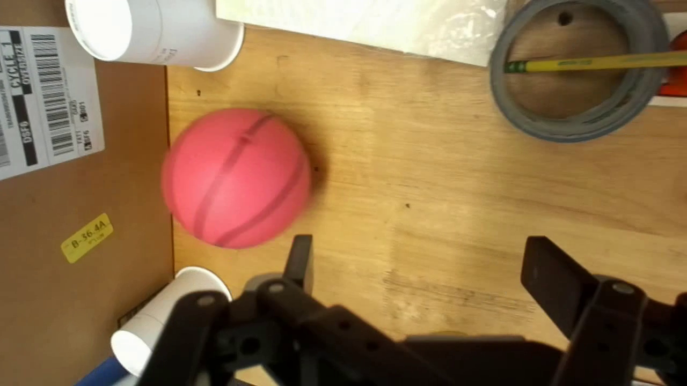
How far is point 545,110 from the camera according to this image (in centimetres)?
28.5

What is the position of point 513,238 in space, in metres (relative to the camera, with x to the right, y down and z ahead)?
(0.141, 0.036, 0.328)

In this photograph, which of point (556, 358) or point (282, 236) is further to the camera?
point (282, 236)

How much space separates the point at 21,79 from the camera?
279 mm

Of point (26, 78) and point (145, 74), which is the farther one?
point (145, 74)

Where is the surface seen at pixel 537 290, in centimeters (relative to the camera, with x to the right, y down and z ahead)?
(7.2, 3.6, 14.8)

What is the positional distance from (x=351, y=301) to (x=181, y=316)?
1.085ft

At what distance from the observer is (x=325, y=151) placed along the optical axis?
0.37 meters

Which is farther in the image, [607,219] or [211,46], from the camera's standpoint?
[211,46]

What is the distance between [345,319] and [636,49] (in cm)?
24.4

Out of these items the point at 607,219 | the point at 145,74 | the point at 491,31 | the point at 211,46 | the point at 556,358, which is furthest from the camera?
the point at 145,74

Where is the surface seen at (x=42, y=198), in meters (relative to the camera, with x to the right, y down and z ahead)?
(-0.240, 0.002, 0.313)

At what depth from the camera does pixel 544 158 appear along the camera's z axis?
0.30 metres

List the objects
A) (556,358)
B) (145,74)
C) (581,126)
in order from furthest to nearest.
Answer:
(145,74)
(581,126)
(556,358)

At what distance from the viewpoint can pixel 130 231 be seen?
0.41 meters

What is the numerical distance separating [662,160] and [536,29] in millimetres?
124

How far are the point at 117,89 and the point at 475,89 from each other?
310mm

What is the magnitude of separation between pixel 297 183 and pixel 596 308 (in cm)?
23.6

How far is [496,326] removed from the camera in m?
0.36

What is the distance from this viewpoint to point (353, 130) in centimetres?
34.8

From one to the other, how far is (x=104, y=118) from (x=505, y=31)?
1.092 ft

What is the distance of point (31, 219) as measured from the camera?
30.9 centimetres

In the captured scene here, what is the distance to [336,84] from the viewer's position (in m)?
0.34
